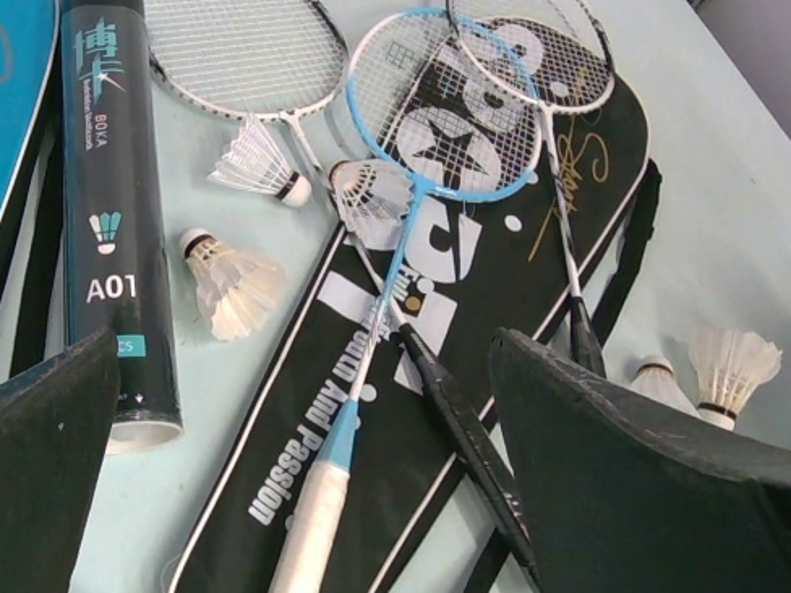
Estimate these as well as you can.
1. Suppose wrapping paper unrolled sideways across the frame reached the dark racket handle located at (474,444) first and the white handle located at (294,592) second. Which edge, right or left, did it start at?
right
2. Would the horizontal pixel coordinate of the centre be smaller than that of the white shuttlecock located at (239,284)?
no
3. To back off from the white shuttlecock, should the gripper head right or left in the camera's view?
right
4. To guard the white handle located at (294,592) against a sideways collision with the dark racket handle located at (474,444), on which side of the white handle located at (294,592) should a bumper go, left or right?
right
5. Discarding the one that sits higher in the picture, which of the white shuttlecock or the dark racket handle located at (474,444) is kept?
the dark racket handle
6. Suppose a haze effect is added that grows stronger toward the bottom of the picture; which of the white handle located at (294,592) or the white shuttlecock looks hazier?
the white handle
